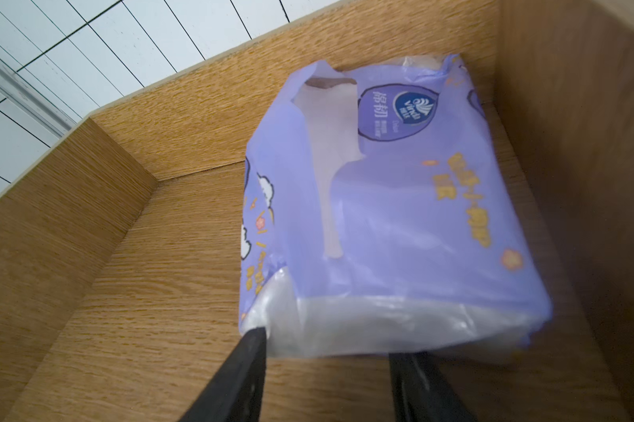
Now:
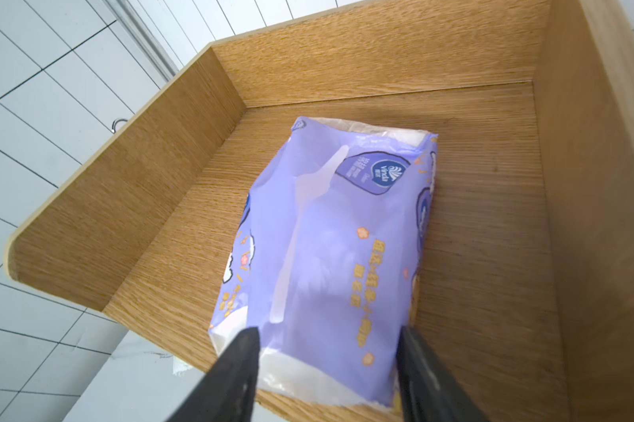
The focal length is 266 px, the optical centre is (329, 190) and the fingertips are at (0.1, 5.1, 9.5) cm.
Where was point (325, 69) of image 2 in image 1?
[240, 123]
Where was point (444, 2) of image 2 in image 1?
[365, 21]
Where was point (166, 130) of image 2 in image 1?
[14, 246]
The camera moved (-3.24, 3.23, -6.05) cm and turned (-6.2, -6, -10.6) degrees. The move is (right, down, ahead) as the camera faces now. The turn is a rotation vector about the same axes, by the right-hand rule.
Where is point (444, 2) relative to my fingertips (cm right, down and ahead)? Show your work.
Match in image 1: (365, 21)
Lens distortion: small, but non-square pixels can throw off triangulation
Estimated depth ≈ 19.0 cm
Right of the camera ≈ 8.2 cm
Down from the camera ≈ -12.5 cm
Offset = (right, down, depth) - fingertips = (8.2, -12.5, 19.0) - (0.1, 5.1, 9.5) = (8.1, -17.6, 9.5) cm
Would closing now pinch that exact spot? no
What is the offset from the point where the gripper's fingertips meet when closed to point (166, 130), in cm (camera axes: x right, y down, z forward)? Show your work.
Match in image 1: (14, 246)
Lens distortion: small
Corrected for the turn = (14, 246) rotated by (6.2, 6, 10.6) degrees = (73, 163)
Parallax in x = 73 - 166 = -93 px
Pixels from centre = 73 - 329 = -256 px
Depth = (focal length × move right - pixels from centre × move ahead) / parallax = (266 × (-3.24) - (-256) × (-6.05)) / (-93) = (-861.84 - 1548.8) / (-93) = -2410.64 / (-93) = 25.9 cm
Right of the camera ≈ -15.9 cm
Down from the camera ≈ -5.5 cm
Offset = (right, down, depth) - fingertips = (-15.9, -5.5, 25.9) - (0.1, 5.1, 9.5) = (-16.0, -10.6, 16.4) cm
Would closing now pinch that exact spot? no
